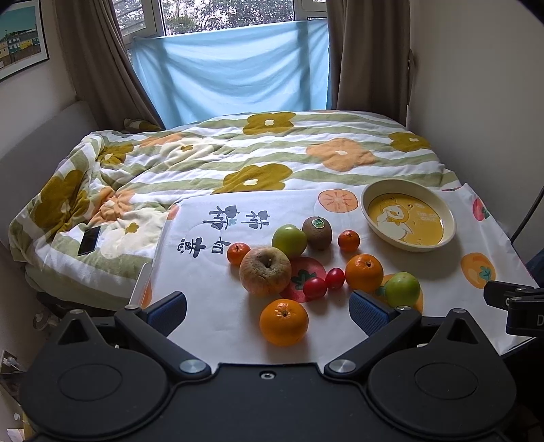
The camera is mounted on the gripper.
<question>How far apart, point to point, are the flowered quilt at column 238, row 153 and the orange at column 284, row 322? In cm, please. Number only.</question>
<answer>92.7</answer>
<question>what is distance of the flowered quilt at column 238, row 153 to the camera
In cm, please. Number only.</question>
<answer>107.4</answer>
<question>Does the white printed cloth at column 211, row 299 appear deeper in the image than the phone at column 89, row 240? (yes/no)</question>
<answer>No.</answer>
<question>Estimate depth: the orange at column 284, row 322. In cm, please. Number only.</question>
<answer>28.5</answer>
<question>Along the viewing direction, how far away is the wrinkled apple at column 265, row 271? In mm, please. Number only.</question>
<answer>326</answer>
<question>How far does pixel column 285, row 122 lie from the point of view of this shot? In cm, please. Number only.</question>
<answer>121.5</answer>
